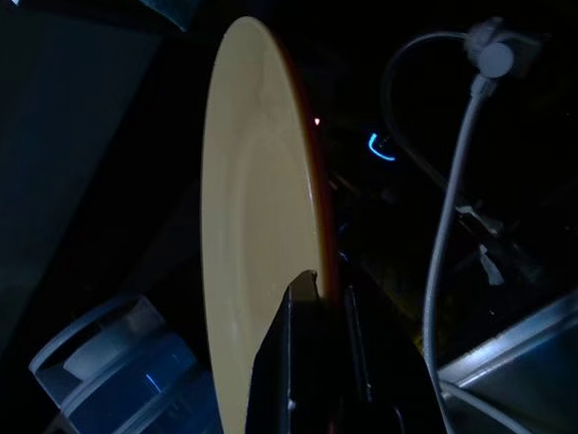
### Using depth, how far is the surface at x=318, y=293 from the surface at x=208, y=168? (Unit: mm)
Roughly 173 millimeters in a straight line.

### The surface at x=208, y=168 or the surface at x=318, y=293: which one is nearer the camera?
The surface at x=318, y=293 is in front.

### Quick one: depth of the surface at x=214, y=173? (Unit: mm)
About 240 millimeters.

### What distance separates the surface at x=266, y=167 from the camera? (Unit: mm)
The depth is 180 millimeters.

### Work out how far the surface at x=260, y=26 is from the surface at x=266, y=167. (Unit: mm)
approx 64 millimeters

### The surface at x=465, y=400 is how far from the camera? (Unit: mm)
Its depth is about 466 millimeters.

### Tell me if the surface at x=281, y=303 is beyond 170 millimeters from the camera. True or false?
false

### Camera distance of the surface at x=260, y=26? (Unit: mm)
130 millimeters.

